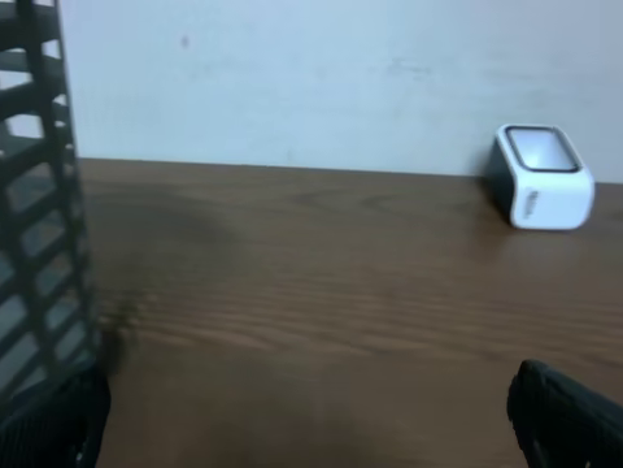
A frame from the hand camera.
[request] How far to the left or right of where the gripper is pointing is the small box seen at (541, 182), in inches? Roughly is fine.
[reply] Roughly 10in right for the small box seen at (541, 182).
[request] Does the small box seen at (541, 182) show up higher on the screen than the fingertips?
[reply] Yes.
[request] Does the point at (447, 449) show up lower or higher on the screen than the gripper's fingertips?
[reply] The point at (447, 449) is lower in the image.
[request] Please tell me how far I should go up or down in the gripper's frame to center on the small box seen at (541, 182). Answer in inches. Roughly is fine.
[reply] The up/down offset of the small box seen at (541, 182) from the tool axis, in the gripper's own frame, is 3in down.
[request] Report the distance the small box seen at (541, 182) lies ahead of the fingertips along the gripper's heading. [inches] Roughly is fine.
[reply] Roughly 14in.
